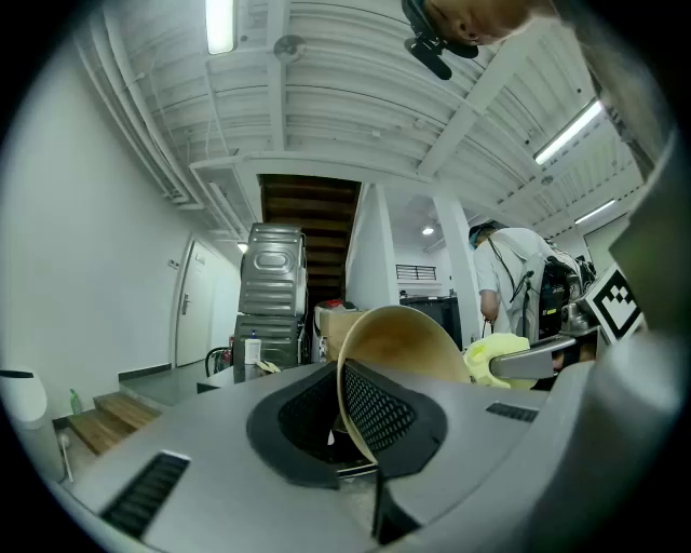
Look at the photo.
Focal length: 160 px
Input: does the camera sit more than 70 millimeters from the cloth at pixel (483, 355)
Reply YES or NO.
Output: YES
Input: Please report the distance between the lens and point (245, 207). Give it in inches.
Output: I'd estimate 83.3 inches.
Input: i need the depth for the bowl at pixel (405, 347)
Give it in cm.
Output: 13.9 centimeters, roughly.
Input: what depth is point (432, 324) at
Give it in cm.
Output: 13.6 centimeters or so.
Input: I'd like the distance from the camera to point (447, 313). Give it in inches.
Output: Somewhere near 66.4 inches.
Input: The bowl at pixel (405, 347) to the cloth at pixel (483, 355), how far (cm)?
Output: approx 12.5 centimeters
